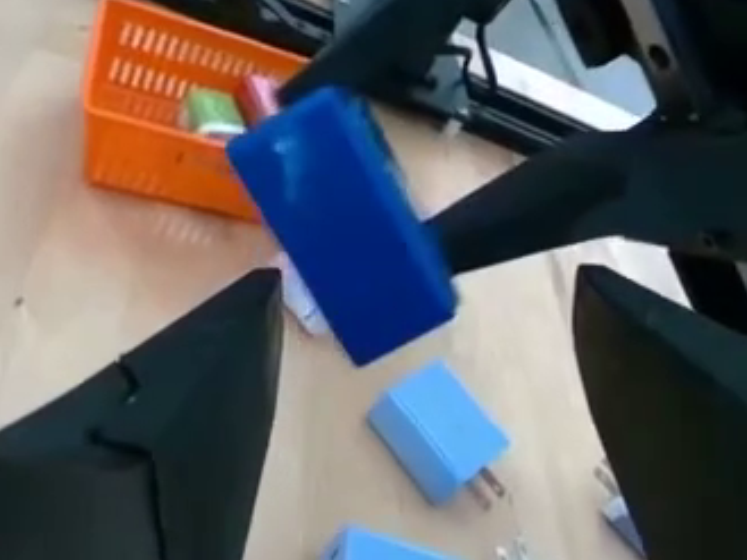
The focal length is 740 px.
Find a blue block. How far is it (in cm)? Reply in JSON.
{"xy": [312, 164], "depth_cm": 9.4}
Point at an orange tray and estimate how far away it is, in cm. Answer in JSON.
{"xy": [160, 55], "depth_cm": 45.4}
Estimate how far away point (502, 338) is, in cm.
46.1
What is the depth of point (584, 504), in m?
0.392
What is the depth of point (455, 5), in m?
0.136
